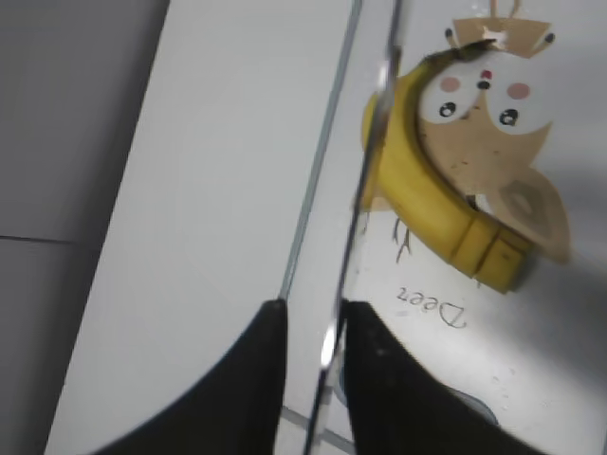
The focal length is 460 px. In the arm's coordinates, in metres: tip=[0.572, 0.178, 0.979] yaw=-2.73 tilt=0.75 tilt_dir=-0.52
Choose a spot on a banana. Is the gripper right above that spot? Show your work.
Banana: pixel (486, 250)
Going straight down, the gripper lands at: (465, 327)
Gap right in the image ≈ 0.020 m
Gap up in the image ≈ 0.043 m
Image right, in the arm's axes = (cos(yaw), sin(yaw)) = (cos(-2.73), sin(-2.73)) = (-0.916, -0.400)
Image up, in the arm's axes = (-sin(yaw), cos(yaw)) = (0.400, -0.916)
Move = gap right × image right + gap up × image up = 0.020 × (-0.916, -0.400) + 0.043 × (0.400, -0.916) = (-0.001, -0.047) m
Target = tip + move = (0.572, 0.178) + (-0.001, -0.047) = (0.571, 0.131) m
Length of the move = √((-0.001)² + (-0.047)²) = 0.047 m
Lined up (within 0.02 m)? 0.047 ≥ 0.02, so no
